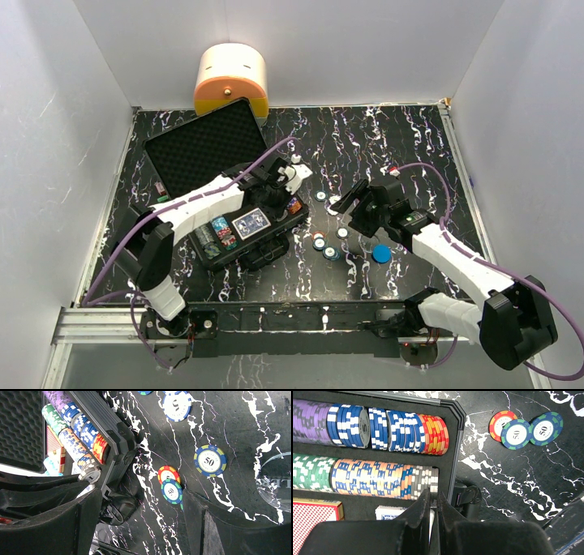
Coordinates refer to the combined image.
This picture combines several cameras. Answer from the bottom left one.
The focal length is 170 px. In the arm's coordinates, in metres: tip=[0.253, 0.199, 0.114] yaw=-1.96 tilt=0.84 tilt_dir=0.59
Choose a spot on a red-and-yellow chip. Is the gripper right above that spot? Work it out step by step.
Red-and-yellow chip: at (168, 474)
Where the gripper would land: (195, 461)
Error right in the image ≈ -0.040 m
Error up in the image ≈ -0.032 m
Image right, in the arm's axes = (cos(yaw), sin(yaw)) = (cos(-1.96), sin(-1.96)) = (-0.379, -0.925)
Image up, in the arm's axes = (-sin(yaw), cos(yaw)) = (0.925, -0.379)
Move = error right × image right + error up × image up = -0.040 × (-0.379, -0.925) + (-0.032) × (0.925, -0.379) = (-0.014, 0.049) m
Goal = tip + move = (0.253, 0.199) + (-0.014, 0.049) = (0.239, 0.248) m
Distance to move = √((-0.014)² + 0.049²) = 0.051 m
Lined up (within 0.02 m)? 0.051 ≥ 0.02, so no
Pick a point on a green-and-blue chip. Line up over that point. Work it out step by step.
Green-and-blue chip: at (171, 491)
Where the gripper would land: (195, 461)
Error right in the image ≈ -0.031 m
Error up in the image ≈ -0.055 m
Image right, in the arm's axes = (cos(yaw), sin(yaw)) = (cos(-1.96), sin(-1.96)) = (-0.379, -0.925)
Image up, in the arm's axes = (-sin(yaw), cos(yaw)) = (0.925, -0.379)
Move = error right × image right + error up × image up = -0.031 × (-0.379, -0.925) + (-0.055) × (0.925, -0.379) = (-0.039, 0.050) m
Goal = tip + move = (0.253, 0.199) + (-0.039, 0.050) = (0.214, 0.249) m
Distance to move = √((-0.039)² + 0.050²) = 0.063 m
Lined up before the move (within 0.02 m)? 0.063 ≥ 0.02, so no
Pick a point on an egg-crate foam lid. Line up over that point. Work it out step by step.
Egg-crate foam lid: at (11, 419)
Where the gripper would land: (195, 461)
Error right in the image ≈ -0.417 m
Error up in the image ≈ 0.023 m
Image right, in the arm's axes = (cos(yaw), sin(yaw)) = (cos(-1.96), sin(-1.96)) = (-0.379, -0.925)
Image up, in the arm's axes = (-sin(yaw), cos(yaw)) = (0.925, -0.379)
Move = error right × image right + error up × image up = -0.417 × (-0.379, -0.925) + 0.023 × (0.925, -0.379) = (0.179, 0.377) m
Goal = tip + move = (0.253, 0.199) + (0.179, 0.377) = (0.432, 0.576) m
Distance to move = √(0.179² + 0.377²) = 0.417 m
Lined up before the move (within 0.02 m)? 0.417 ≥ 0.02, so no
